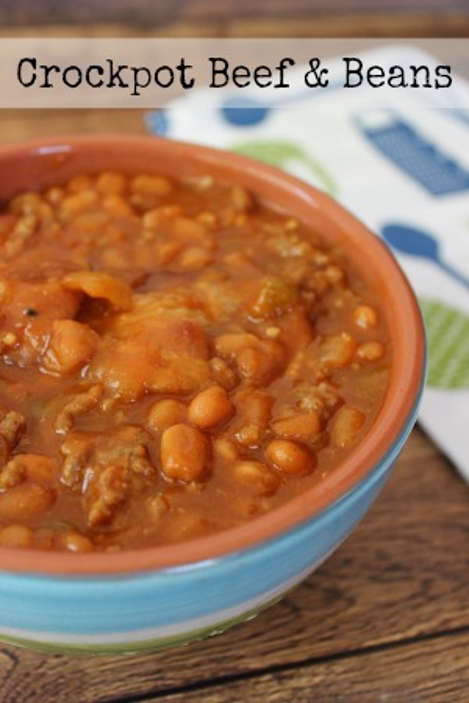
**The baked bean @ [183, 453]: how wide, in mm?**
about 9 mm

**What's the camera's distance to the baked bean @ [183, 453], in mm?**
about 287 mm

